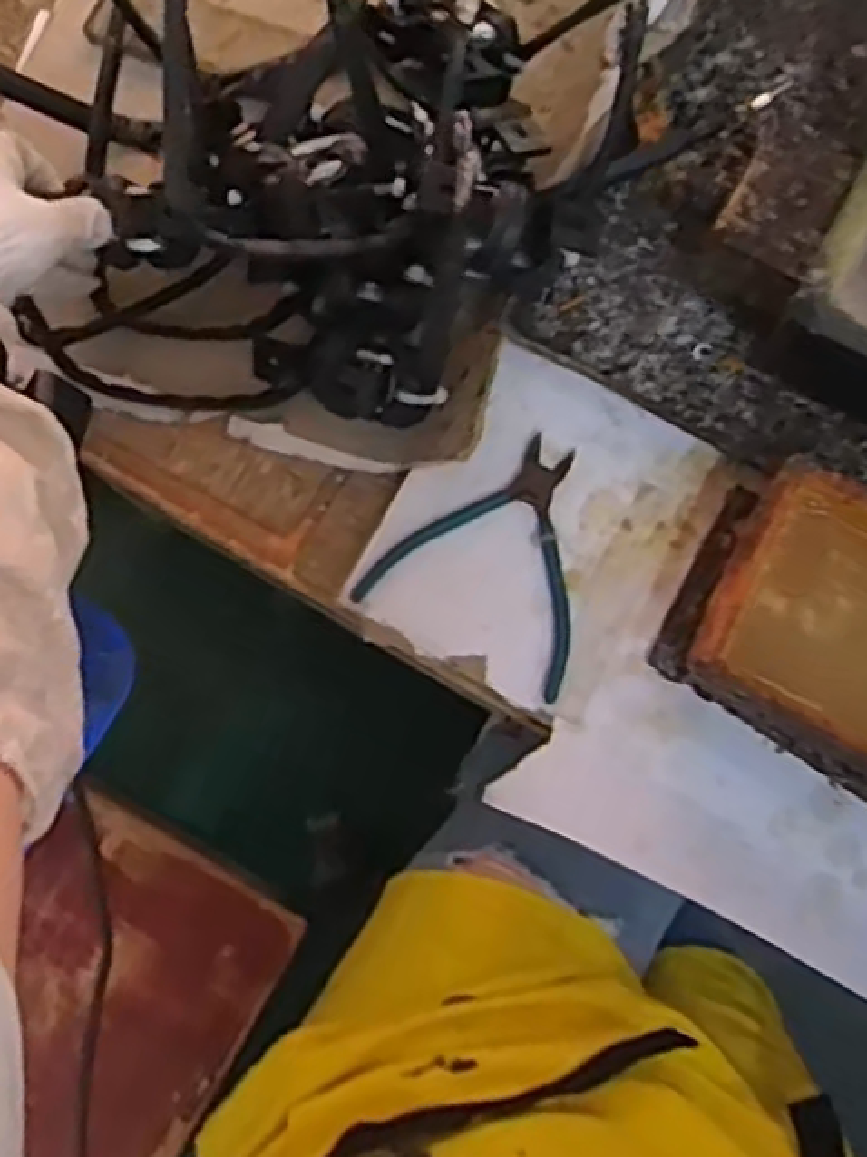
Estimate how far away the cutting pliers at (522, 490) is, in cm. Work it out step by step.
Edges: (540, 434), (540, 702)
Real size across the line of sight: about 15.4 cm
Size in pixels = 702 - 434 = 268 px
Focal length: about 1050 px
Distance = focal length * real size / size in pixels = 1050 * 15.4 / 268 = 60.3 cm
